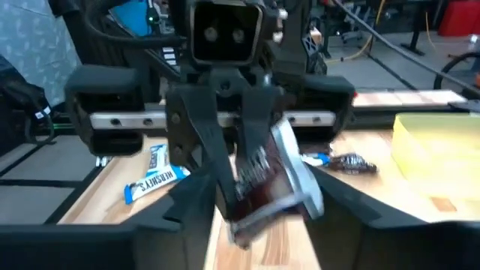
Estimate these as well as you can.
### Give the distance from the end effector fingertips to the bar at 262,184.
1.5 cm

